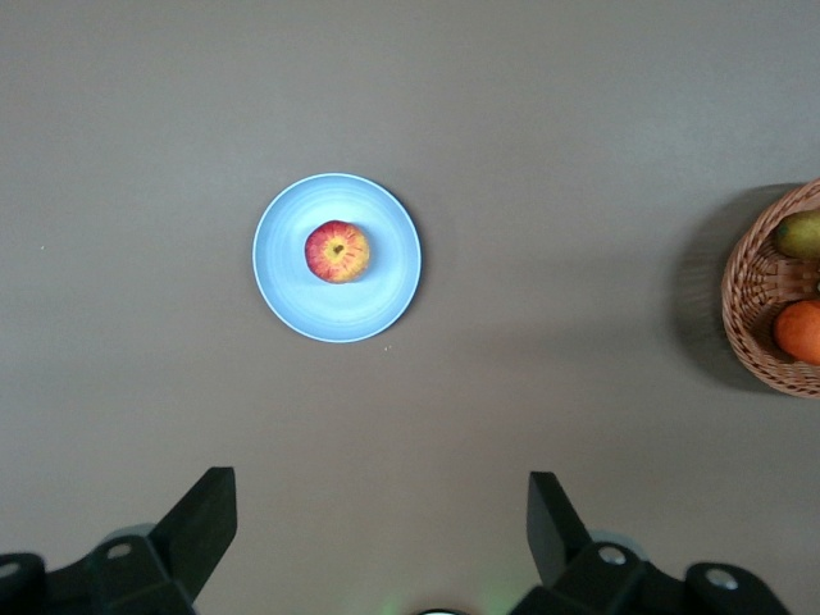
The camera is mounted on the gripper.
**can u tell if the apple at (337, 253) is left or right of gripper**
left

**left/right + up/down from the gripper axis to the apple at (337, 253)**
left 2.9 in, up 3.7 in

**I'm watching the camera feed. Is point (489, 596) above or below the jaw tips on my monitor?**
below

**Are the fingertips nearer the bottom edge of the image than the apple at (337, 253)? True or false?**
true

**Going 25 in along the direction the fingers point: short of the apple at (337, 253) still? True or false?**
false

